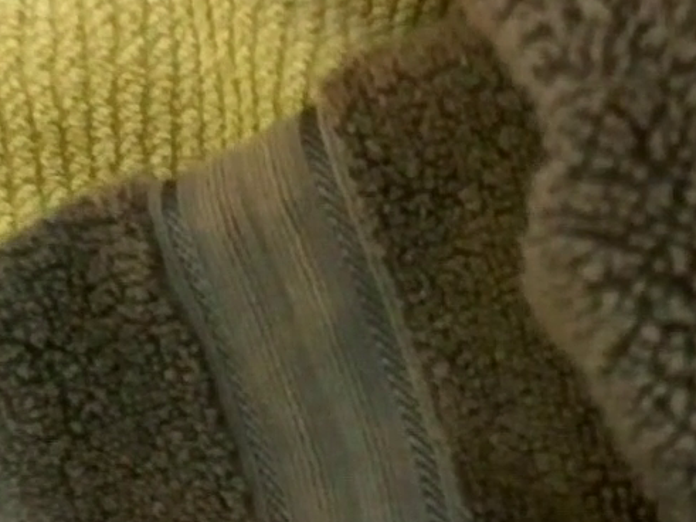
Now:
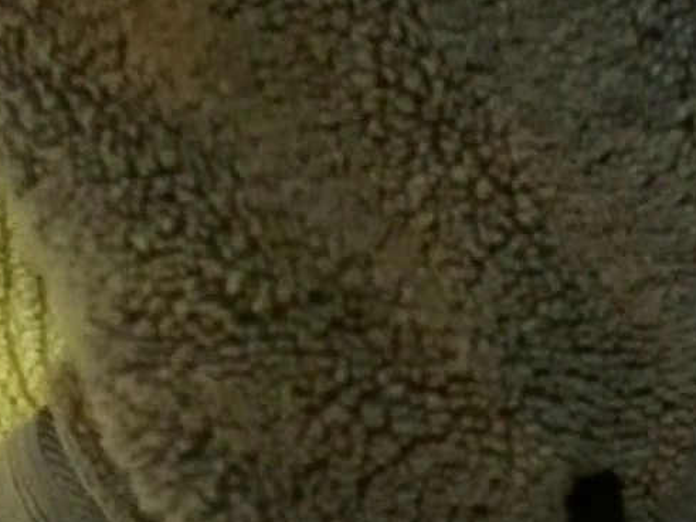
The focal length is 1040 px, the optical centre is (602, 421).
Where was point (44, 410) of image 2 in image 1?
[306, 111]
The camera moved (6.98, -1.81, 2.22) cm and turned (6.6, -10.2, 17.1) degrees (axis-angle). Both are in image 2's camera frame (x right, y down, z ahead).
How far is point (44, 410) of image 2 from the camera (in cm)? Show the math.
Same point in image 1: (306, 111)
Lens distortion: small
Without the rotation = (306, 111) rotated by (-6.6, 10.2, -17.1) degrees = (445, 313)
Parallax in x = 445 - 44 = 401 px
Pixels from centre = 445 - 602 = -157 px
Depth = (focal length · move right - pixels from centre · move ahead) / parallax = (1040 · 6.98 - (-157) · 2.22) / 401 = (7259.2 - (-348.54)) / 401 = 7607.74 / 401 = 19.0 cm
